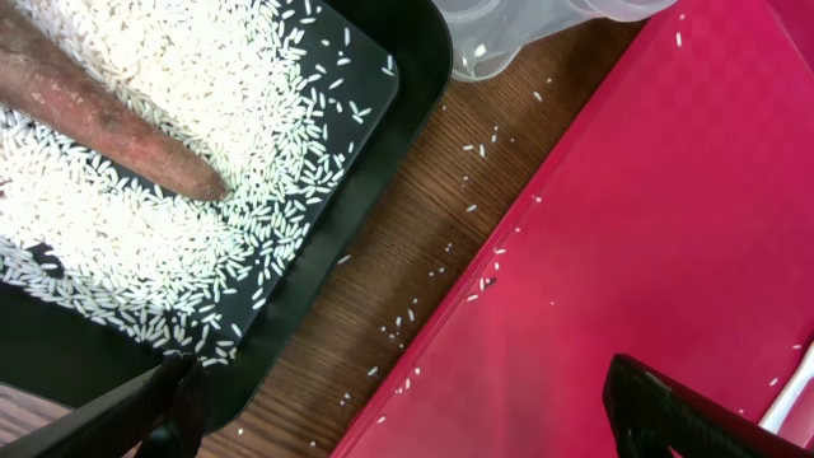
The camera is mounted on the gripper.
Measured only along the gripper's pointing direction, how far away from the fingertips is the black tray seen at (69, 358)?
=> Around 2 in.
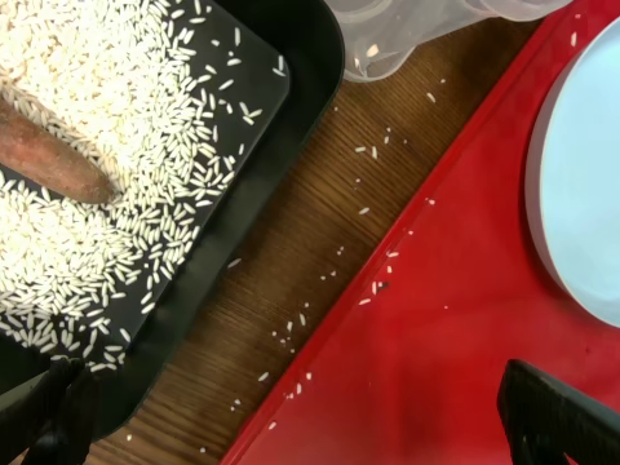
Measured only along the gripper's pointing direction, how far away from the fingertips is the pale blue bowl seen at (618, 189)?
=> Around 7 in.
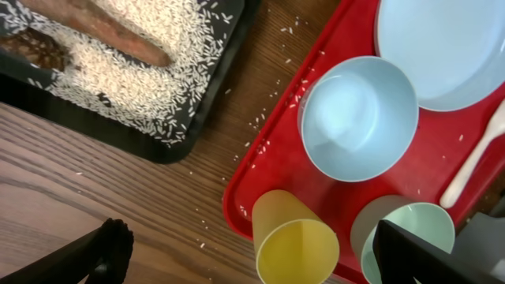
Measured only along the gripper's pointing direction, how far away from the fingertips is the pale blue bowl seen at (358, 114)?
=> Around 8 in.
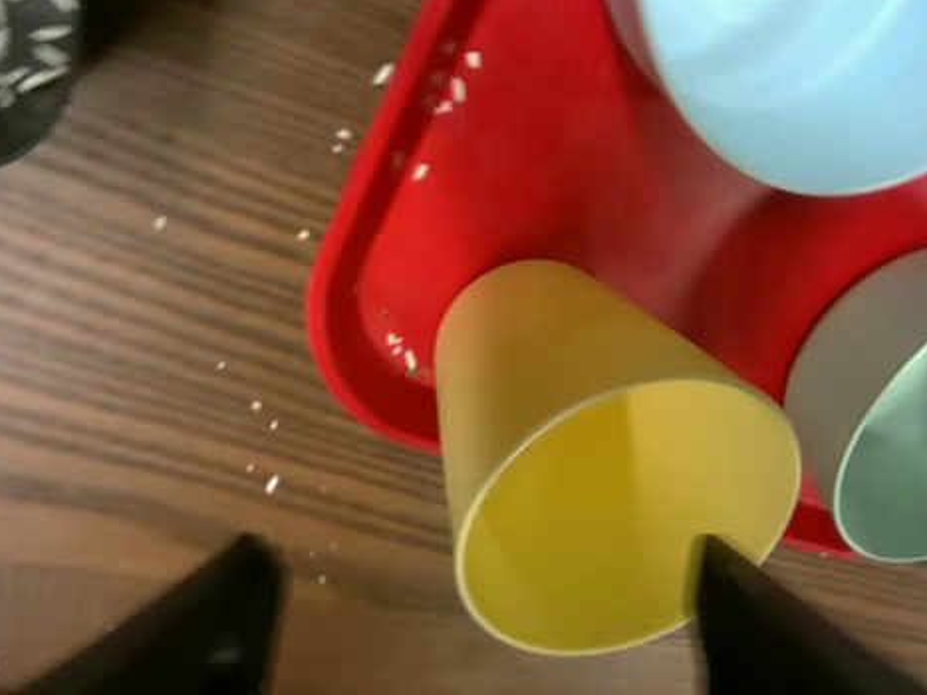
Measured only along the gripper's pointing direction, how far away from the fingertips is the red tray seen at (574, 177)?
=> Around 4 in.
